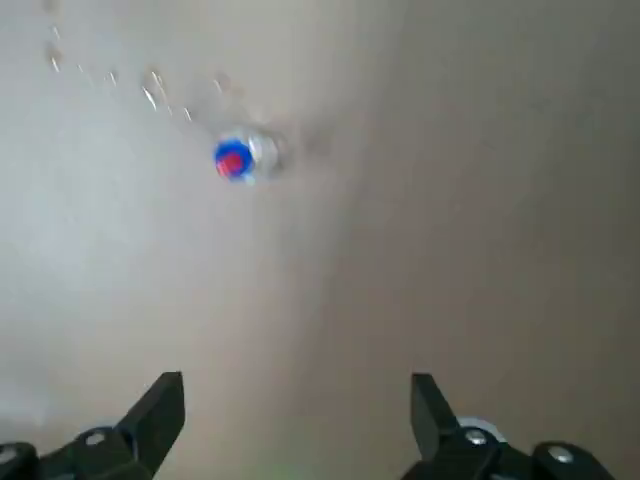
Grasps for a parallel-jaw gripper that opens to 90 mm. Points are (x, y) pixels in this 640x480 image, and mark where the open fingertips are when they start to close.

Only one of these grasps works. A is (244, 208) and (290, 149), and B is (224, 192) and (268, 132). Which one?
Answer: B

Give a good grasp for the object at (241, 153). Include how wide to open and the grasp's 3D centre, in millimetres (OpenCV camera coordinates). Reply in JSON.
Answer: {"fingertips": [[240, 127], [253, 186]], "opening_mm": 58, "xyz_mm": [-74, -83, 384]}

